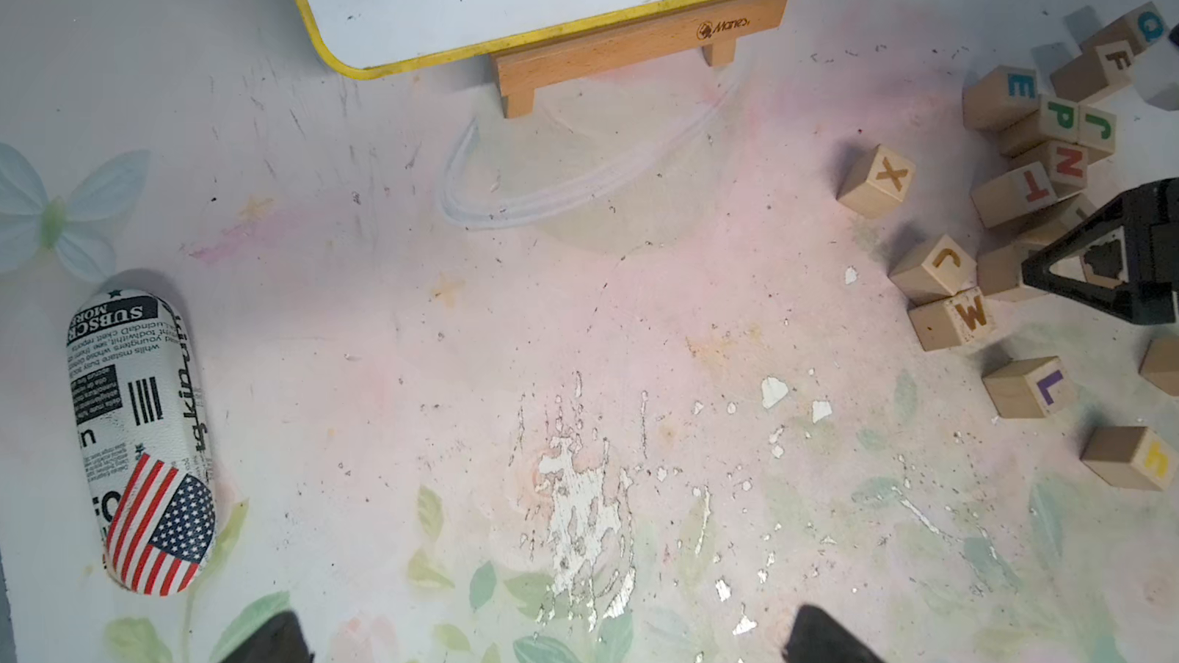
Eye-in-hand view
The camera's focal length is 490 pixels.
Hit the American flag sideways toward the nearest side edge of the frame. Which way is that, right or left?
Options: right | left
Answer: left
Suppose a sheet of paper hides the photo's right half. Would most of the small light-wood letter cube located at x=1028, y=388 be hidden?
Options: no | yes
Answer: yes
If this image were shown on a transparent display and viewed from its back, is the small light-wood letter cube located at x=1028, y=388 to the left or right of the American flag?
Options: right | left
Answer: left
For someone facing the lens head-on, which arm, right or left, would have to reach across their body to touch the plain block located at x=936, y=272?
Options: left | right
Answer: right
